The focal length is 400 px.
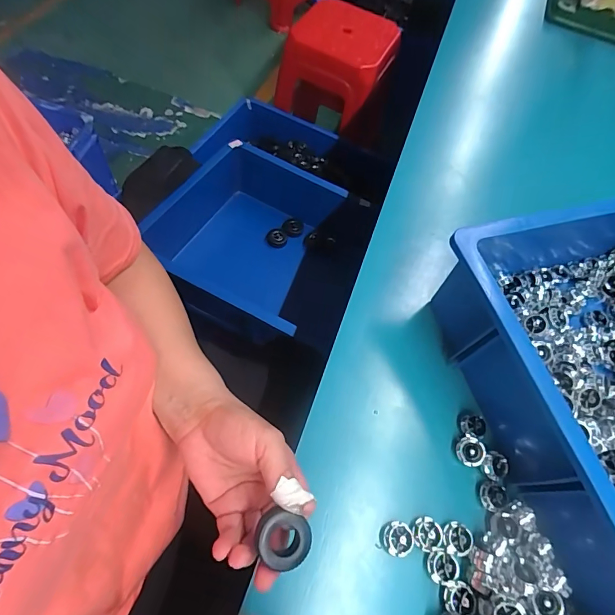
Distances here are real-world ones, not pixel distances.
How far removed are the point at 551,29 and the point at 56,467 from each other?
44.53 inches

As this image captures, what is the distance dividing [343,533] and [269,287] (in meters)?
0.540

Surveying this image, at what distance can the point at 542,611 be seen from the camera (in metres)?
0.313

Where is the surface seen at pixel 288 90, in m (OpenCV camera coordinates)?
(-0.072, -0.824, 1.510)

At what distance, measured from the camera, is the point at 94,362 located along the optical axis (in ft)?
0.789

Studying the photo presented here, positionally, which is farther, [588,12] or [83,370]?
[588,12]

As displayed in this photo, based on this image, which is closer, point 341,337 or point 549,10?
point 341,337

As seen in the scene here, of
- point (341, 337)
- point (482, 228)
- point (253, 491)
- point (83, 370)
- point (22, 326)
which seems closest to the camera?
point (22, 326)

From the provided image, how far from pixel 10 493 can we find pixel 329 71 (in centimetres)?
138.5

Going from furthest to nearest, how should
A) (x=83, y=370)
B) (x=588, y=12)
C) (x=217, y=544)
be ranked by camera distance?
(x=588, y=12) > (x=217, y=544) > (x=83, y=370)

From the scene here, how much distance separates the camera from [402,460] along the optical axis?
371 mm

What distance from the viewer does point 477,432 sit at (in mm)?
382

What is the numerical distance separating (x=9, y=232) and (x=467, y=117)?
634 millimetres

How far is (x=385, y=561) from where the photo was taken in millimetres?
328

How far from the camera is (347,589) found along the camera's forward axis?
318mm

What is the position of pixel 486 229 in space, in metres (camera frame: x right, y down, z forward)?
(0.165, -0.072, 0.368)

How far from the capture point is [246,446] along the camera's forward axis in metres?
0.291

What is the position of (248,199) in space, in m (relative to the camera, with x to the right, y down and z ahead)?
(-0.125, -0.229, 0.840)

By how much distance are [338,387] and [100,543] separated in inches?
9.18

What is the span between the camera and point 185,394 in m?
0.319

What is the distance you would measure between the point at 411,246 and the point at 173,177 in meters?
0.504

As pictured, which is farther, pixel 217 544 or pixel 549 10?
pixel 549 10

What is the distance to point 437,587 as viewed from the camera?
1.059ft
